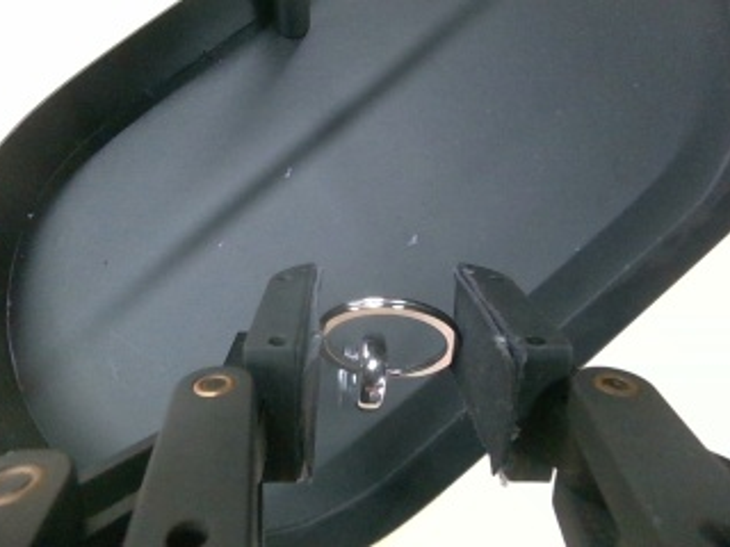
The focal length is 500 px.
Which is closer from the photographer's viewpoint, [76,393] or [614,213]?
[76,393]

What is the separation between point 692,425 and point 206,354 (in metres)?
0.17

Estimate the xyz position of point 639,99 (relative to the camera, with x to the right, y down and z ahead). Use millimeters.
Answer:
(103, -65, 190)

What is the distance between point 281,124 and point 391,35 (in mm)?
52

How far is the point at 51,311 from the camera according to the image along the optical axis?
154 millimetres

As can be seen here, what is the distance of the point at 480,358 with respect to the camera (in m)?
0.09

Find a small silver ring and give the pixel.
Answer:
(388, 333)

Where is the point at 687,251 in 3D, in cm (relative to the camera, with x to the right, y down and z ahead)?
(10.8, -0.7, 17.1)

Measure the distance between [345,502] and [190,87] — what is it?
148mm

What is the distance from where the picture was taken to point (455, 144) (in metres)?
0.18

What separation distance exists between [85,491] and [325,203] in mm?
122

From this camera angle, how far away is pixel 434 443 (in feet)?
0.55

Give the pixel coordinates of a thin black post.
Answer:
(286, 12)

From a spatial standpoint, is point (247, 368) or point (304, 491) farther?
point (304, 491)

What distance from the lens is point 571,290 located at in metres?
0.18

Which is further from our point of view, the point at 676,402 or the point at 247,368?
the point at 676,402

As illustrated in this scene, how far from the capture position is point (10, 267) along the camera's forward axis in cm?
15.2

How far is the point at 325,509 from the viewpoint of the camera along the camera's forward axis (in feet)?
0.53

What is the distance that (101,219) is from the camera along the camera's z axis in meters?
0.16

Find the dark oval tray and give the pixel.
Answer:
(140, 263)
